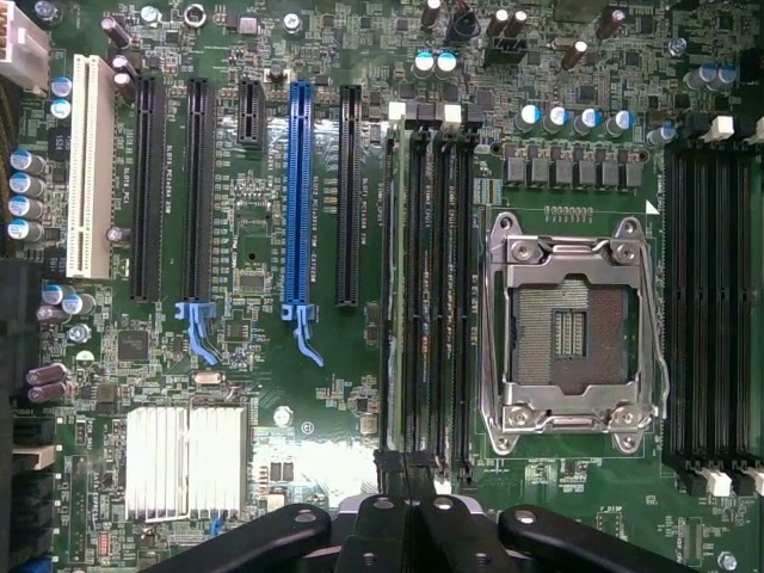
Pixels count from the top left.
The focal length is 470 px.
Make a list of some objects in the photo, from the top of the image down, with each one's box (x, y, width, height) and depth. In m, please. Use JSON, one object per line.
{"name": "green computer motherboard", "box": [16, 0, 748, 573], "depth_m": 0.200}
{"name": "cylindrical capacitor", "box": [596, 10, 31, 31], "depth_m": 0.201}
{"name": "cylindrical capacitor", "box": [100, 16, 31, 33], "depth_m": 0.184}
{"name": "cylindrical capacitor", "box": [561, 41, 26, 29], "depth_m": 0.197}
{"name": "white PCI slot", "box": [67, 55, 49, 224], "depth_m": 0.182}
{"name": "cylindrical capacitor", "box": [684, 64, 33, 26], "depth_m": 0.208}
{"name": "black expansion slot", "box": [130, 76, 36, 226], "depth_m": 0.190}
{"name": "black expansion slot", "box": [183, 79, 33, 222], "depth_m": 0.195}
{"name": "blue expansion slot", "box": [282, 81, 42, 285], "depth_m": 0.190}
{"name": "black expansion slot", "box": [335, 85, 27, 222], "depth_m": 0.198}
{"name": "cylindrical capacitor", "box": [515, 104, 26, 29], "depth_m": 0.200}
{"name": "cylindrical capacitor", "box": [605, 111, 26, 26], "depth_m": 0.202}
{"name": "cylindrical capacitor", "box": [10, 149, 37, 26], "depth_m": 0.185}
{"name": "cylindrical capacitor", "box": [10, 172, 35, 26], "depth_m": 0.185}
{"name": "cylindrical capacitor", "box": [7, 196, 37, 24], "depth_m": 0.185}
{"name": "cylindrical capacitor", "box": [7, 218, 38, 24], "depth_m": 0.185}
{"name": "cylindrical capacitor", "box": [61, 294, 35, 21], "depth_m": 0.185}
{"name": "cylindrical capacitor", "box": [25, 363, 43, 23], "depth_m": 0.187}
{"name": "cylindrical capacitor", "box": [27, 382, 42, 21], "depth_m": 0.181}

